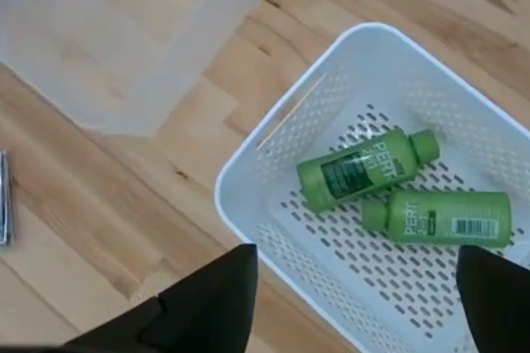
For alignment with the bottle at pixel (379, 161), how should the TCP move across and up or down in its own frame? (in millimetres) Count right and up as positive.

32, -29

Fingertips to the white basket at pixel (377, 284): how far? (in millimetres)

210

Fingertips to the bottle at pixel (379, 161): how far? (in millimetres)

187

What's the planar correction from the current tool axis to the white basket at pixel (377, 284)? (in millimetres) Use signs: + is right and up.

33, -118

